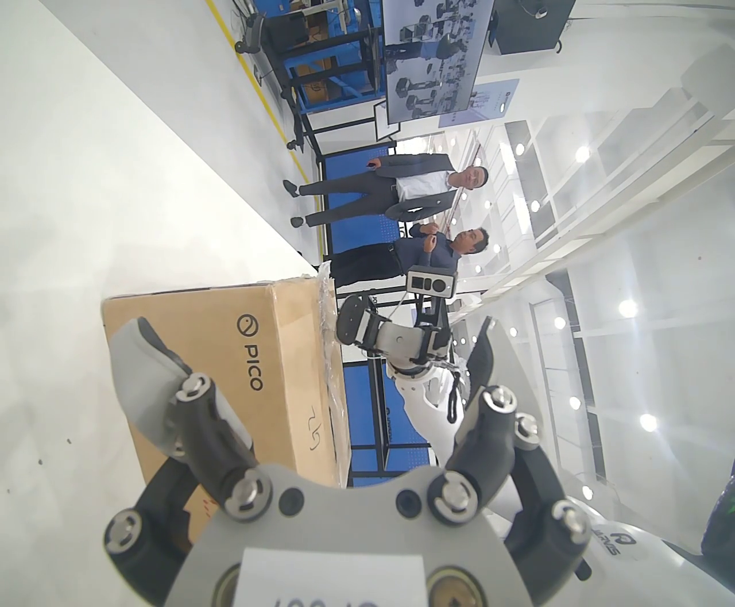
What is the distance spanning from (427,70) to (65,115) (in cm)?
314.0

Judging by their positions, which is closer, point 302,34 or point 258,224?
point 258,224

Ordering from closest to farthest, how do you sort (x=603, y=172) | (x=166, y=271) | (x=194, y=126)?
(x=166, y=271), (x=194, y=126), (x=603, y=172)

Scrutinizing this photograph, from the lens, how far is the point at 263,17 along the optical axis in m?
1.981

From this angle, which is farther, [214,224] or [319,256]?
[319,256]

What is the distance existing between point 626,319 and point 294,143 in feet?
18.376

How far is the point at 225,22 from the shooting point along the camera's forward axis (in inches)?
68.42

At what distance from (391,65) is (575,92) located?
8.333ft

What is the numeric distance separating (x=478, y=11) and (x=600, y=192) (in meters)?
3.438

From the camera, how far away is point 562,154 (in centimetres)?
425.3

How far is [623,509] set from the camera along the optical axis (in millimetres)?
4181

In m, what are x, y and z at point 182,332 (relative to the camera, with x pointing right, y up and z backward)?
(-0.139, -0.020, -0.223)

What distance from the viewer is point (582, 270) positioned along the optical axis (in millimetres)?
4788

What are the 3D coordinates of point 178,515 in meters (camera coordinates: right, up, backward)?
(-0.049, -0.059, -0.074)

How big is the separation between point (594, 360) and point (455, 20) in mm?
5459

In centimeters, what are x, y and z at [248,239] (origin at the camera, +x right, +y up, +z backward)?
(-19.3, 13.0, -51.6)

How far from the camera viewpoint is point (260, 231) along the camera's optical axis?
0.568 m

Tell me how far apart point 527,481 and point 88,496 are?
1.005 ft

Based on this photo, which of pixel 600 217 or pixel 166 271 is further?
pixel 600 217

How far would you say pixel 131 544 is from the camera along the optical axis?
0.058 meters

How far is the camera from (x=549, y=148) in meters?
4.349

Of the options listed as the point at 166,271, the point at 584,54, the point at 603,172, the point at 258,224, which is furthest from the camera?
the point at 603,172

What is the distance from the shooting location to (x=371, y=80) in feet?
8.187
